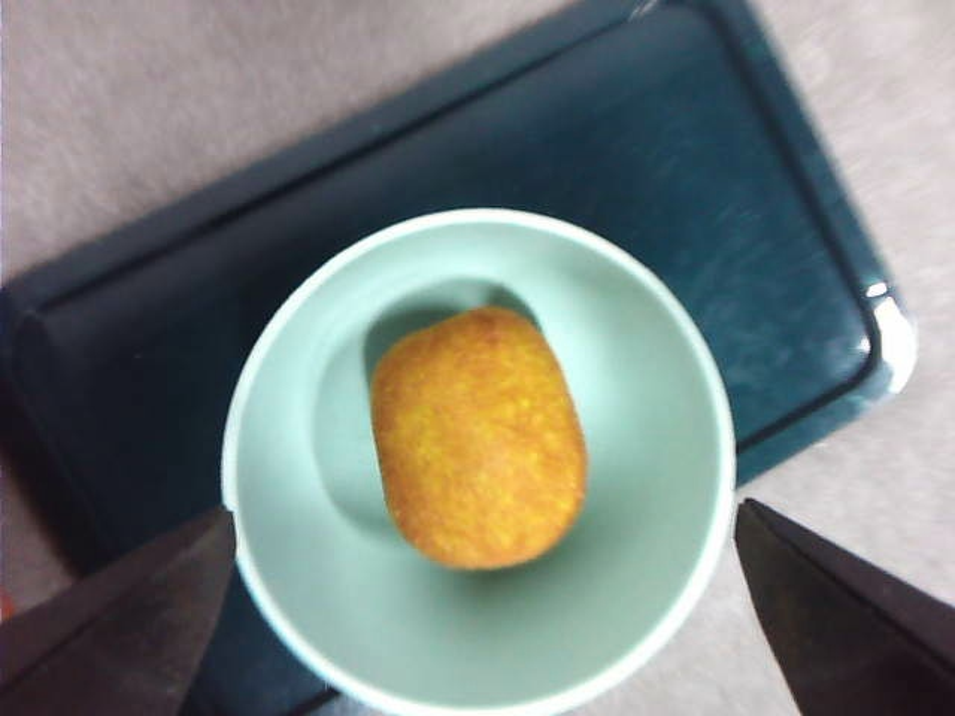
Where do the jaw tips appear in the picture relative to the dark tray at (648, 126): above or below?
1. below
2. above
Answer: 1
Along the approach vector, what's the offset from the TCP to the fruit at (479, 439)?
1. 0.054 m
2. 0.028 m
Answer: 1
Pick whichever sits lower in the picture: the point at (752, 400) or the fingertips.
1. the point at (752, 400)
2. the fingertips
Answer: 2
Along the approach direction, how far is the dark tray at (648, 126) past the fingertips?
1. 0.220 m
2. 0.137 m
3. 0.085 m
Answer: 2
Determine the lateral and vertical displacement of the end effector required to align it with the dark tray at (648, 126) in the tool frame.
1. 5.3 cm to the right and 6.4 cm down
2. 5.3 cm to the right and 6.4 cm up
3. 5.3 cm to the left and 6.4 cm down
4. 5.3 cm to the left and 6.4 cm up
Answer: 2
